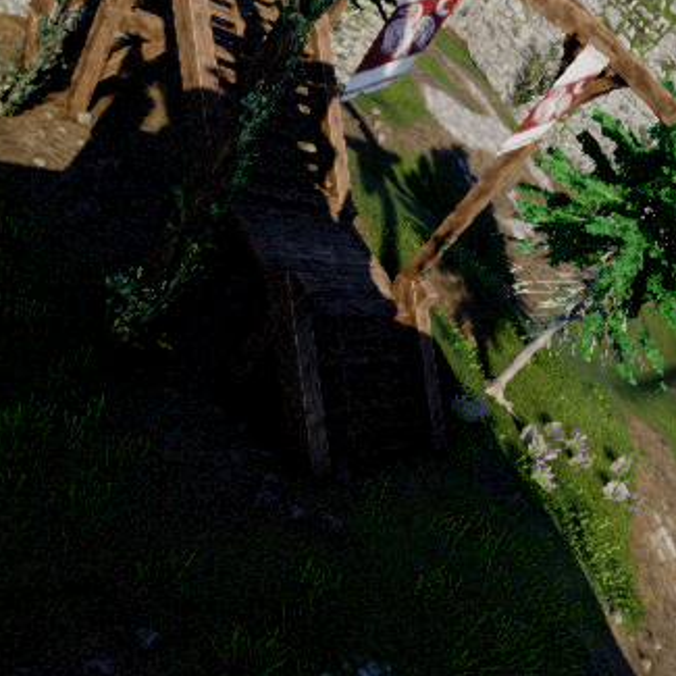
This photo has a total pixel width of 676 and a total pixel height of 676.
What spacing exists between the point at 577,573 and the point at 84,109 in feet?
45.6

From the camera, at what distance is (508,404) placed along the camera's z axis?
15.3m

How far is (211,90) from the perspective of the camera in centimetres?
1179

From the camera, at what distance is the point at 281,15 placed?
767cm

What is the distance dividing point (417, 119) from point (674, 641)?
20.0 meters

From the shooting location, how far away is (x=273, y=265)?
36.5ft

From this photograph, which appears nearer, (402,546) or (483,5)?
(402,546)

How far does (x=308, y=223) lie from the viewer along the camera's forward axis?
12.7 metres

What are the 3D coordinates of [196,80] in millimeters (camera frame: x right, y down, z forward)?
(-2324, -4297, 11751)

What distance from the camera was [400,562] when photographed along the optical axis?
8.38 m

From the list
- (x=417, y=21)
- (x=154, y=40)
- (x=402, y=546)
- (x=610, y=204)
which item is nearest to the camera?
(x=417, y=21)

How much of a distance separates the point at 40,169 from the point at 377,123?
12377 mm

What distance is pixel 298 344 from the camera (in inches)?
398

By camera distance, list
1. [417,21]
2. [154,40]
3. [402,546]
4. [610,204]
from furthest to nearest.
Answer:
1. [154,40]
2. [610,204]
3. [402,546]
4. [417,21]

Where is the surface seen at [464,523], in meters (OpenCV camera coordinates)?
(2.07, 2.99, 10.36)

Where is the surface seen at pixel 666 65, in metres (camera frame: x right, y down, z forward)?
(15.63, -12.75, 31.39)

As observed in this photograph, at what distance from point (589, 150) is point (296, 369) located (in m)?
8.52

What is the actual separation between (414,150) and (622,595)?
1644 centimetres

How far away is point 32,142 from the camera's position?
13.8 m

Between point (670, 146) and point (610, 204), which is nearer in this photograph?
point (670, 146)

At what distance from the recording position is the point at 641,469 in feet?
56.8

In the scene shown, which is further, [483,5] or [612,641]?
[483,5]

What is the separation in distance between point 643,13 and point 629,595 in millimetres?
29206
